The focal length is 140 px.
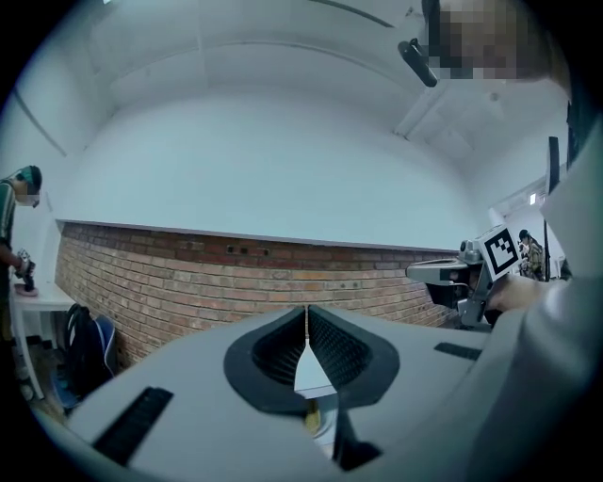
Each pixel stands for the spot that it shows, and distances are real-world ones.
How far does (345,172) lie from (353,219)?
0.352 m

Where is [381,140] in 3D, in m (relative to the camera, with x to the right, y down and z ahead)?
(0.791, -0.997, 1.165)

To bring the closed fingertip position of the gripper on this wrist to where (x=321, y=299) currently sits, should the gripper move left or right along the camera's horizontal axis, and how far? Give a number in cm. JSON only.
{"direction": "right", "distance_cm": 9.8}

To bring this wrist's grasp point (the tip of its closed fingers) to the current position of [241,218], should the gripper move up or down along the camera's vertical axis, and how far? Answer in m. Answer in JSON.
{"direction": "up", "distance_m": 0.152}

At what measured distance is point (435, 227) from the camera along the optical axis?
3.341 ft

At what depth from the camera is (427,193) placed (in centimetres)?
112.8

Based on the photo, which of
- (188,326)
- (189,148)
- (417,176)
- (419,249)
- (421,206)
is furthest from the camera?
(417,176)

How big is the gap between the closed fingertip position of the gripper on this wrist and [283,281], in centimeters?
66.7

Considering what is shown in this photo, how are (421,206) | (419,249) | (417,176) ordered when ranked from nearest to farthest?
1. (419,249)
2. (421,206)
3. (417,176)

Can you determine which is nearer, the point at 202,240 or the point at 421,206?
the point at 202,240

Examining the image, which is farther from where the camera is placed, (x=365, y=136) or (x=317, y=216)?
(x=365, y=136)

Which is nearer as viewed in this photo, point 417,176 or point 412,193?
point 412,193

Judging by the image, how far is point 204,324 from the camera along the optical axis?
23.12 inches

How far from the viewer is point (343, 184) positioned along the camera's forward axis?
864 millimetres

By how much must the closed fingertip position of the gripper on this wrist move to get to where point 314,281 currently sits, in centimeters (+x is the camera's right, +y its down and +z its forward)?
(5.6, 18.3, 66.9)

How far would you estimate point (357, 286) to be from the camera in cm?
82.4

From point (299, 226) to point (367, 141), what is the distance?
3.611 feet

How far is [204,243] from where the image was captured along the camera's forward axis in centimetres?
70.3

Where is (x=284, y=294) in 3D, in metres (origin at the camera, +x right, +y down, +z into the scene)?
(-0.100, 0.294, 0.724)

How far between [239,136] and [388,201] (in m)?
1.136

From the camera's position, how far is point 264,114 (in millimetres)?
902

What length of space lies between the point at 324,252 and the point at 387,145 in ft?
4.313

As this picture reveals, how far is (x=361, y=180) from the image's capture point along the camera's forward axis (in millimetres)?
917

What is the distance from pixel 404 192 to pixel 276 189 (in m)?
1.041

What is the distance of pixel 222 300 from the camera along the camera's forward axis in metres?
0.646

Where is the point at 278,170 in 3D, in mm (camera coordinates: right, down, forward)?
(-143, -399, 779)

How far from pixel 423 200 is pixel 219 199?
1.621 m
